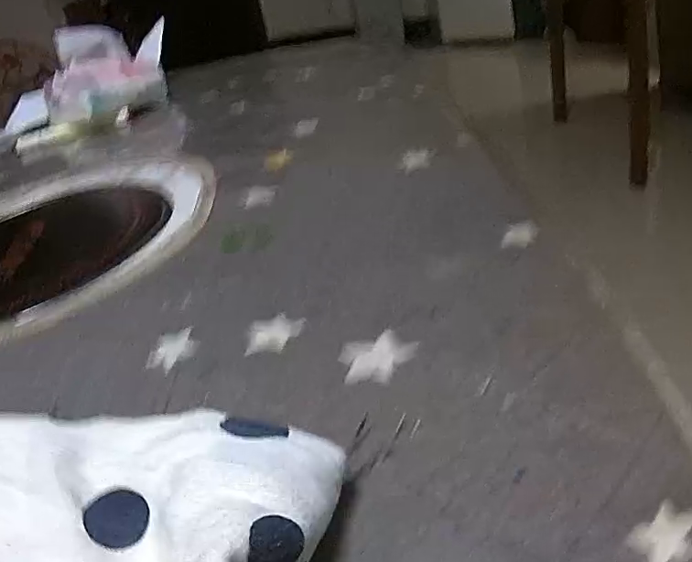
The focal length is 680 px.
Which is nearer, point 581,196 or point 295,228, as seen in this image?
point 295,228

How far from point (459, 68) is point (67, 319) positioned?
3715 mm

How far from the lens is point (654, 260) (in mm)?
1690

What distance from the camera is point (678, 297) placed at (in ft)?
5.021

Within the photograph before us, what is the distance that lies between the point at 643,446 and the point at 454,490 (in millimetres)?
72

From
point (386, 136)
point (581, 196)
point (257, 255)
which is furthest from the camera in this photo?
point (581, 196)

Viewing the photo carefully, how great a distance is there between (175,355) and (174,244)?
129mm

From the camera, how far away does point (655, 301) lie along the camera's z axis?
1.524m

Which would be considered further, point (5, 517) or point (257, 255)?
point (257, 255)

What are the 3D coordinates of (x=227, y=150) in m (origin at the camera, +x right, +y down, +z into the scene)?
(-0.097, -0.113, 0.572)

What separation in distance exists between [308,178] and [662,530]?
35.0cm

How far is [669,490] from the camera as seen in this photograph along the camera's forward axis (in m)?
0.200

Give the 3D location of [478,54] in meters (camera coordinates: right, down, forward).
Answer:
(0.856, -1.421, 4.035)

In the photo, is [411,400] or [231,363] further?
[231,363]

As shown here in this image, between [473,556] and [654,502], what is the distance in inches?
2.55

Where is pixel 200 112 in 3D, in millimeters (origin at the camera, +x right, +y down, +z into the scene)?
(-151, -190, 725)

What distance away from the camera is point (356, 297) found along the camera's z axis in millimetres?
325

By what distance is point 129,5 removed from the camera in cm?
449.3

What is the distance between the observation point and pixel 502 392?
252 mm

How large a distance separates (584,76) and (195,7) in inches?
105.76

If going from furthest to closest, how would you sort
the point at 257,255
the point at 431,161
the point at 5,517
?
the point at 431,161
the point at 257,255
the point at 5,517

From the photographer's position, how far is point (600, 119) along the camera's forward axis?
273.2 centimetres

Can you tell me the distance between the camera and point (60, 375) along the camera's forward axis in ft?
0.985
